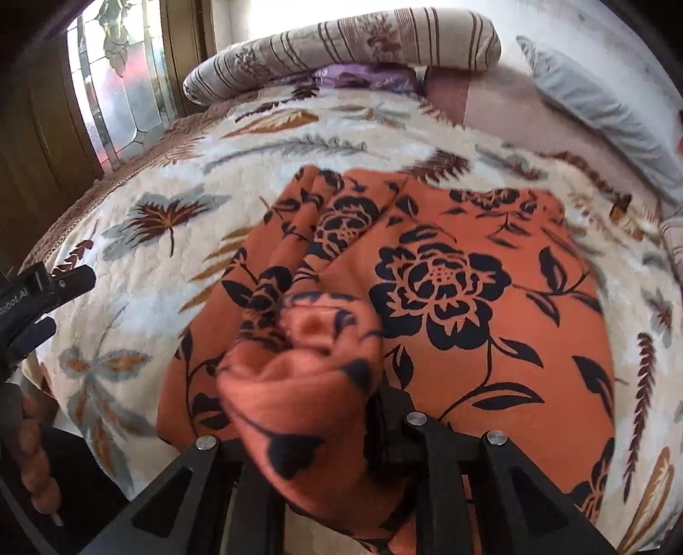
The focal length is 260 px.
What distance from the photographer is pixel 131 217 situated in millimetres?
220

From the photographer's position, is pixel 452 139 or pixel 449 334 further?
pixel 452 139

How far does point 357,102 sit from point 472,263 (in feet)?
1.570

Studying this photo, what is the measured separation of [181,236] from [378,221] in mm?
178

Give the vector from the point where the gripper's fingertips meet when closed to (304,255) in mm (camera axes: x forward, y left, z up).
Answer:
(13, 24, 62)

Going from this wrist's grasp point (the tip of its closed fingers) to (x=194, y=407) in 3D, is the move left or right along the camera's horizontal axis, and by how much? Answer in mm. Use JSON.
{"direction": "left", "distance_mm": 73}

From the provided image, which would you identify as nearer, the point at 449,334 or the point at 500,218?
the point at 449,334

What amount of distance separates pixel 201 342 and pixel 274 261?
0.193 ft

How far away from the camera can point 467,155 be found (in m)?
0.334

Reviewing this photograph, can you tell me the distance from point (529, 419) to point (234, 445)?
121mm

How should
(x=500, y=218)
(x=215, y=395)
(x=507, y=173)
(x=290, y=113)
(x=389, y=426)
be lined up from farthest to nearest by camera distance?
(x=290, y=113) > (x=507, y=173) > (x=500, y=218) > (x=215, y=395) > (x=389, y=426)

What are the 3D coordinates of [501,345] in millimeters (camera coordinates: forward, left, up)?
(111, -76, -22)

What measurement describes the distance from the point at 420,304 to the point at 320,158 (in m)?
0.251

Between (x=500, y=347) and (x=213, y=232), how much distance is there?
0.231 m

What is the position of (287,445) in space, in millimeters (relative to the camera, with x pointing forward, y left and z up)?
(57, 14, -36)

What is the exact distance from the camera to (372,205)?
167 millimetres

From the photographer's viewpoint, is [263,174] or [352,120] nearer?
[263,174]

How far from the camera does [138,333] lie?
5.74 inches

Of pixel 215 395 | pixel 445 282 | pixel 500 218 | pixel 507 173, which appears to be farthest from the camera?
pixel 507 173

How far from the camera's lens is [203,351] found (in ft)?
0.380

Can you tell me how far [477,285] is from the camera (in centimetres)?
13.0

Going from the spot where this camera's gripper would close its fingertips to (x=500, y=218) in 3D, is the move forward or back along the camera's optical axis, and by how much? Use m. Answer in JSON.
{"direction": "forward", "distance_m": 0.035}

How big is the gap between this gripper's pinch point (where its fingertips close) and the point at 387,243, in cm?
7.6

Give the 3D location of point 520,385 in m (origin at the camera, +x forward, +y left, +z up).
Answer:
(0.099, -0.082, -0.039)

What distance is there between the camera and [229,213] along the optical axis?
221mm

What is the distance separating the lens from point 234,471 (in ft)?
0.206

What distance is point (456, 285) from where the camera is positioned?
13.1 cm
